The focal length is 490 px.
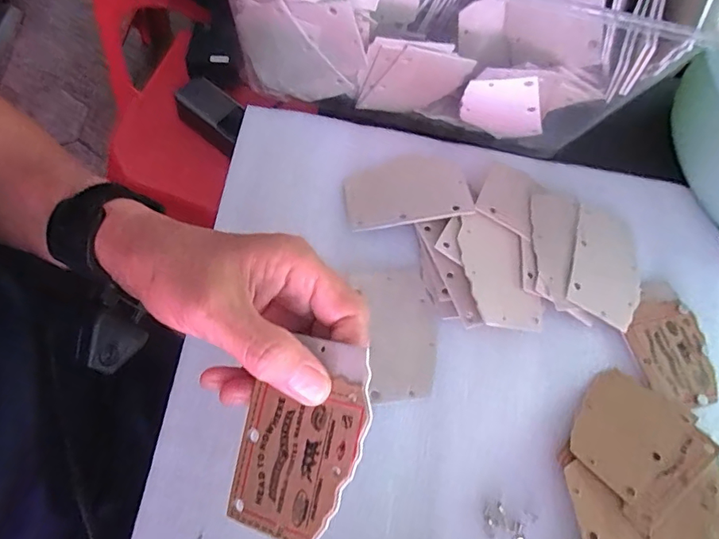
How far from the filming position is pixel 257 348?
0.20 metres

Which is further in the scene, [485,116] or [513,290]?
[485,116]

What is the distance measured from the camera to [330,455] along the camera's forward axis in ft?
0.67

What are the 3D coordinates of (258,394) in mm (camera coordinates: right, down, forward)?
(-47, 58, 223)

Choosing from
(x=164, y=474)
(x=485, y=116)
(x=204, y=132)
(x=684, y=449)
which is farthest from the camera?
(x=204, y=132)

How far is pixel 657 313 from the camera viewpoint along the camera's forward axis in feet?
1.18

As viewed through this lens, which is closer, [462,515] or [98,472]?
[462,515]

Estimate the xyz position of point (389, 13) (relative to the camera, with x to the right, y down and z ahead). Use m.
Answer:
(0.019, -0.174, 0.336)

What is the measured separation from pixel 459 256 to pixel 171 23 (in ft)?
4.26

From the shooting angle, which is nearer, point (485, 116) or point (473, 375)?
point (473, 375)

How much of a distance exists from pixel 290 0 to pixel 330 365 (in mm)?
227

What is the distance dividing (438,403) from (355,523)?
8.6 centimetres

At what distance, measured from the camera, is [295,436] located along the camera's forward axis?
0.692 feet

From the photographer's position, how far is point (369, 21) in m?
0.31

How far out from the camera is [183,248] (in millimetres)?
221

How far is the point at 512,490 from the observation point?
29.9 cm

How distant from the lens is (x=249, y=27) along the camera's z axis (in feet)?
1.08

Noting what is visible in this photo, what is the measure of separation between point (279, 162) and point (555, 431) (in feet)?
0.92

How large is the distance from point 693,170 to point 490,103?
17.6 cm

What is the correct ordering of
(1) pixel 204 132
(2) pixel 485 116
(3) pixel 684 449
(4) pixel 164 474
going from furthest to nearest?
(1) pixel 204 132 > (2) pixel 485 116 > (3) pixel 684 449 > (4) pixel 164 474

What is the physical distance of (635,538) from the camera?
0.937 feet

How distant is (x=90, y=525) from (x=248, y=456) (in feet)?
0.68

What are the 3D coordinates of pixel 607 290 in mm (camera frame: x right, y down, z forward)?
(167, 14, 350)
